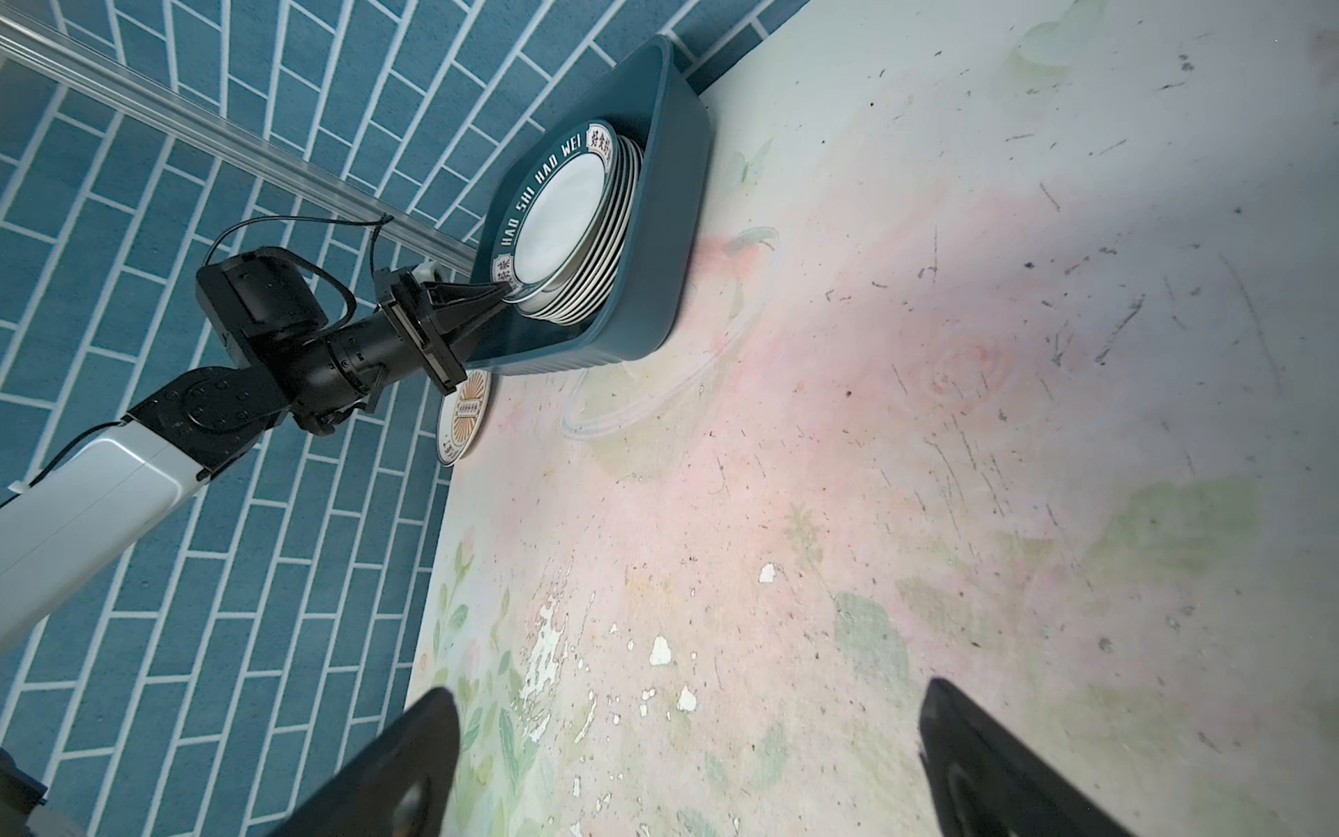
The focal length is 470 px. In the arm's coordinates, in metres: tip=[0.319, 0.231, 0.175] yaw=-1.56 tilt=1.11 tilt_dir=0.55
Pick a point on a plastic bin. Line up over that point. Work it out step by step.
Plastic bin: at (676, 149)
Where the gripper would land: (955, 679)
Gap right in the picture: about -0.104 m
Gap up in the picture: about 0.350 m
Picture right, in the arm's axes = (cos(yaw), sin(yaw)) = (cos(-1.56), sin(-1.56)) = (0.011, -1.000)
Picture up, in the arm's axes = (-sin(yaw), cos(yaw)) = (1.000, 0.011)
Move = gap right * picture right + gap up * picture up = -0.104 * (0.011, -1.000) + 0.350 * (1.000, 0.011) = (0.349, 0.108) m
Target = tip + move = (0.319, 0.231) + (0.349, 0.108) = (0.668, 0.339) m
Length of the move = sqrt(0.349^2 + 0.108^2) = 0.365 m
Lined up before the move (within 0.02 m)? 0.365 >= 0.02, so no
